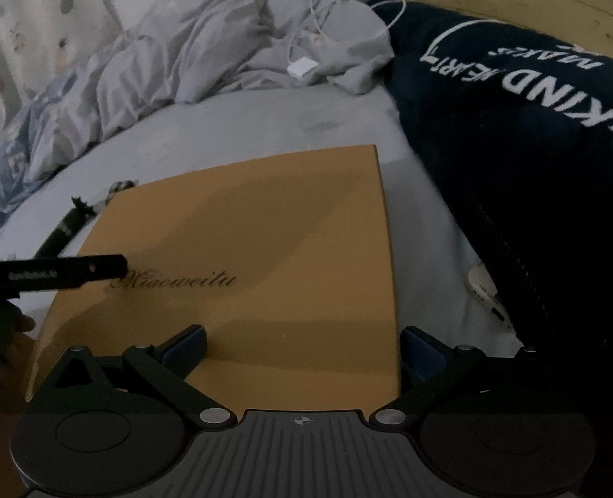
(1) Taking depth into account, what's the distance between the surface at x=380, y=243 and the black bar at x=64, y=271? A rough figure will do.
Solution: ~0.18 m
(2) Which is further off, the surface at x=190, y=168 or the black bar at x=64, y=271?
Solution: It would be the surface at x=190, y=168.
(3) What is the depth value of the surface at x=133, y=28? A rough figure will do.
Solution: Roughly 0.71 m.
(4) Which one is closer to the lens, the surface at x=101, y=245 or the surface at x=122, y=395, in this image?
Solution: the surface at x=122, y=395
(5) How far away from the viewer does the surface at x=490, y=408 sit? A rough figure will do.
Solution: 0.05 m, roughly.
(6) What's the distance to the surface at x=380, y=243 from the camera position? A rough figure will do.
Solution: I'd estimate 0.14 m.
